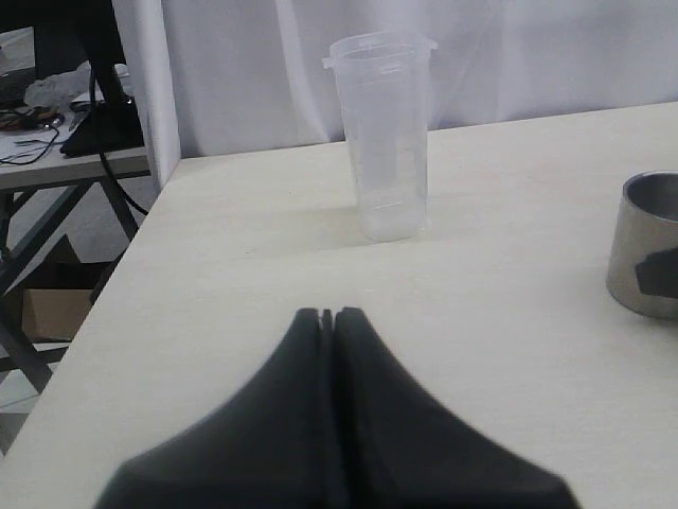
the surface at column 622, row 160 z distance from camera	54.9cm.
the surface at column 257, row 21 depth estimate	59.4cm.
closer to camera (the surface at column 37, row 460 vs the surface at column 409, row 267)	The surface at column 37, row 460.
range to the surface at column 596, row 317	36.8cm.
